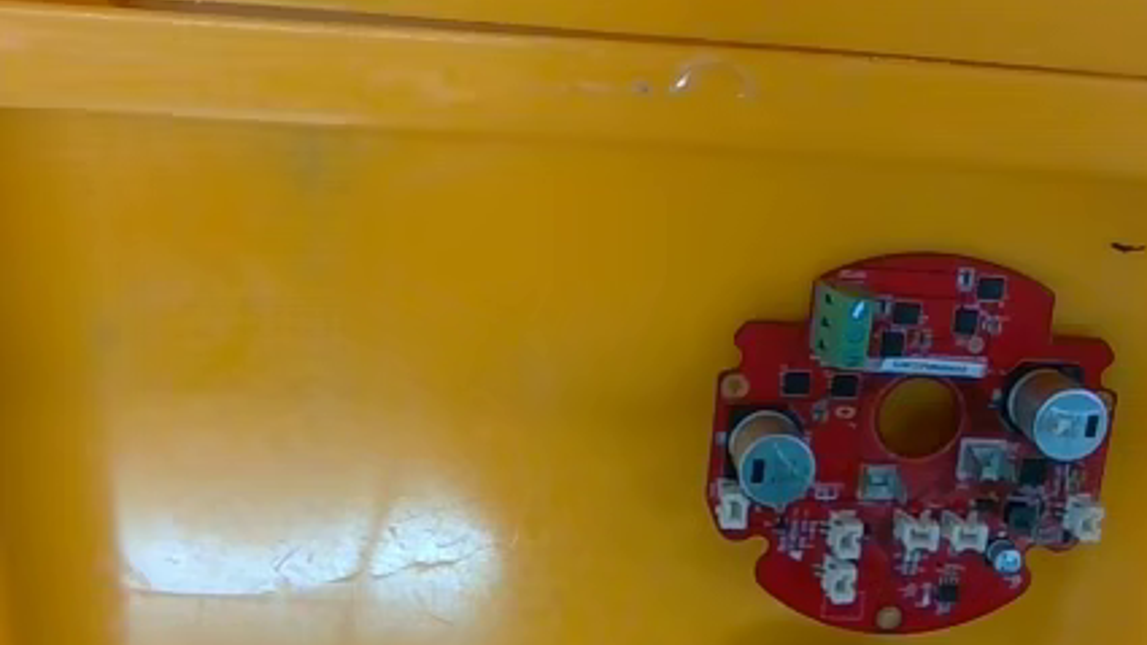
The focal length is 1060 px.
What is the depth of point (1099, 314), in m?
0.237
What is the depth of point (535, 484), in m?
0.248
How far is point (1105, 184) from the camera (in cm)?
22.6
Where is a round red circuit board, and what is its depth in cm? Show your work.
Pixel: (878, 516)
Opposite edges: (713, 425), (1105, 461)
Apparent size = sqrt((1105 - 713)^2 + (461 - 425)^2) = 394 px
Physical size ≈ 9.1 cm
Distance = focal length * physical size / apparent size = 1060 * 9.1 / 394 = 24.5 cm
